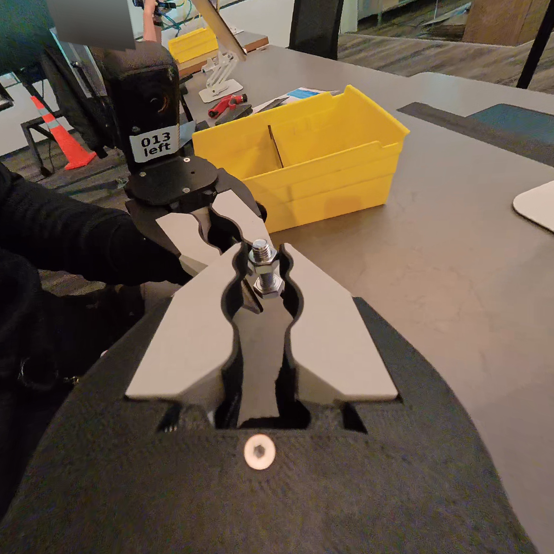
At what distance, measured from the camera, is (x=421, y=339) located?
0.835ft

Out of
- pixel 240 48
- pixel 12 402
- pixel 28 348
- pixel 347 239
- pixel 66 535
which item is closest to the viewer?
pixel 66 535

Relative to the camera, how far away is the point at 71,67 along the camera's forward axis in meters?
1.336

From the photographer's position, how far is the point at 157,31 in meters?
1.336

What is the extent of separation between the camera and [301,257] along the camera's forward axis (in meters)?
0.118

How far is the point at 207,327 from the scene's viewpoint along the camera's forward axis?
0.264 ft

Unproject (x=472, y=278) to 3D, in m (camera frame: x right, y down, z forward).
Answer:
(0.202, 0.000, 0.284)

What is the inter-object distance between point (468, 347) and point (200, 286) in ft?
0.825

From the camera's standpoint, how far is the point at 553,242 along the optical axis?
0.292 metres

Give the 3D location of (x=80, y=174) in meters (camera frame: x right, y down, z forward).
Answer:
(-2.201, -1.150, 2.779)

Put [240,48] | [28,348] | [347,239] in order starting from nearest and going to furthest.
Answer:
1. [28,348]
2. [347,239]
3. [240,48]

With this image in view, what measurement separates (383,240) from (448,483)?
1.045 feet

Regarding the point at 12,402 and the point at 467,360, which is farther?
the point at 467,360

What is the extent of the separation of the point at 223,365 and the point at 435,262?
1.006ft

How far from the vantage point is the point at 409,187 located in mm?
397

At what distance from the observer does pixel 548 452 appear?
191 mm

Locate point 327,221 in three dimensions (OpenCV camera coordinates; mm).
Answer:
(73, -83, 388)

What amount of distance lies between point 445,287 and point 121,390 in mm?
306

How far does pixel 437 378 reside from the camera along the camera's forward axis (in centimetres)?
7.0

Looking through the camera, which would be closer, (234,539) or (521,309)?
(234,539)

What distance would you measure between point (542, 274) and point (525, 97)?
433mm

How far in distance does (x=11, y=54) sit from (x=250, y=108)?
328.5cm
